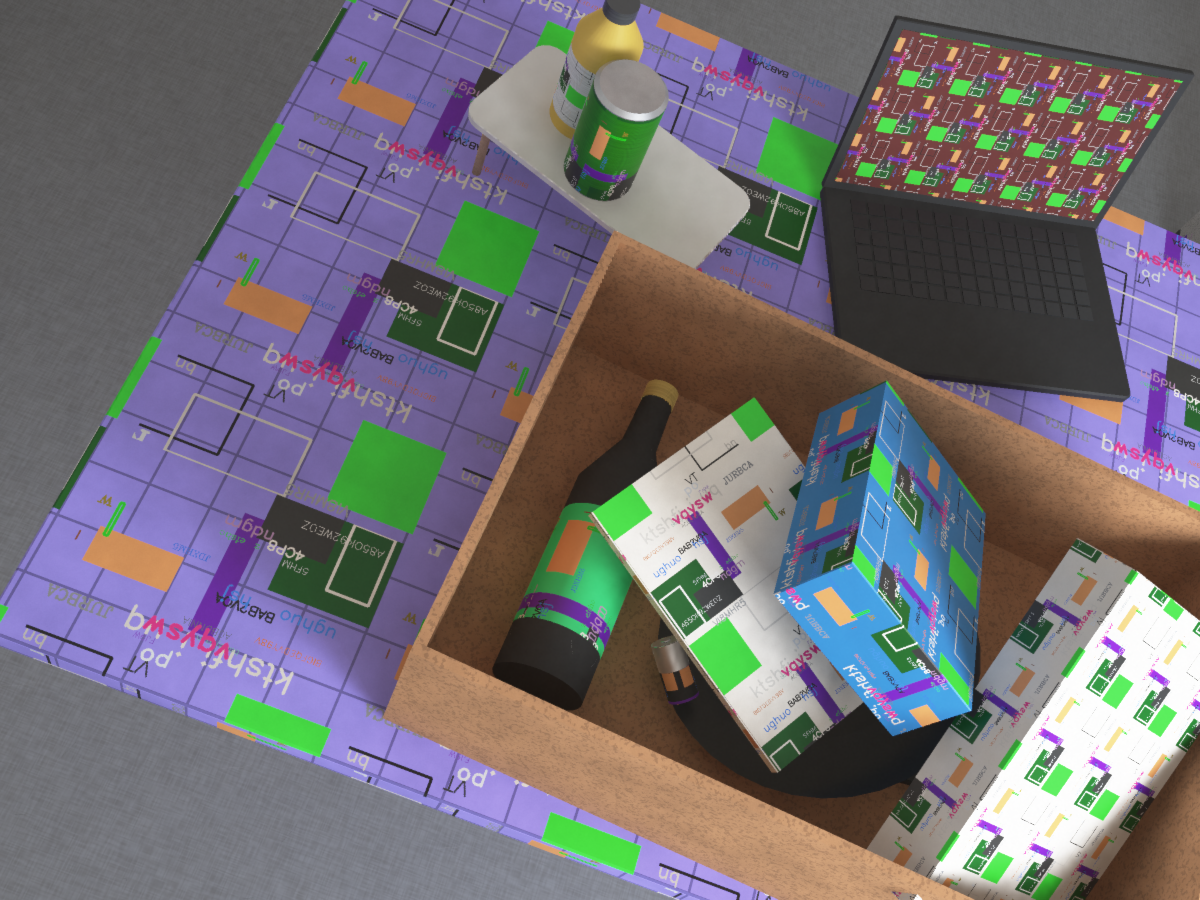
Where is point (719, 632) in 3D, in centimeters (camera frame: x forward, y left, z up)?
(103.5, -9.2, -14.0)

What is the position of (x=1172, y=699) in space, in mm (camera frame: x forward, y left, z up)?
(1016, -431, -188)

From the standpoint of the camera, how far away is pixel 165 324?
3.804ft

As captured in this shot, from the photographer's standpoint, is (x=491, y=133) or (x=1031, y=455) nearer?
(x=1031, y=455)

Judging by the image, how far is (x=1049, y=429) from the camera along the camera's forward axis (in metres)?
1.351

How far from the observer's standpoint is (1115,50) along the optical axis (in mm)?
3005

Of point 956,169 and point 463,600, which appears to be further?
point 956,169

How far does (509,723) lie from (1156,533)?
596 mm

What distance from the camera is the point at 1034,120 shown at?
4.463ft

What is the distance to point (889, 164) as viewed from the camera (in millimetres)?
1387

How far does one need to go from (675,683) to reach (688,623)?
3.01 inches

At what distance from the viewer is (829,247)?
137.0 centimetres

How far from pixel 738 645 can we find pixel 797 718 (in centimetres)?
7.2

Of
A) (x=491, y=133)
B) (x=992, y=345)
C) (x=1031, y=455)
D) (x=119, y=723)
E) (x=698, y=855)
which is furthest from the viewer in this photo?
(x=119, y=723)

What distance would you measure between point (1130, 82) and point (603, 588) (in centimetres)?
75.3

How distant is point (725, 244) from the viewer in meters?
1.351

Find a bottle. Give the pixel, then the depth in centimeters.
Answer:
[581, 572], 106.8 centimeters

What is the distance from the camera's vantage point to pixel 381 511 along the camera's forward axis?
113.4 centimetres

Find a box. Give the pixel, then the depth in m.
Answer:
(887, 562), 0.944 m
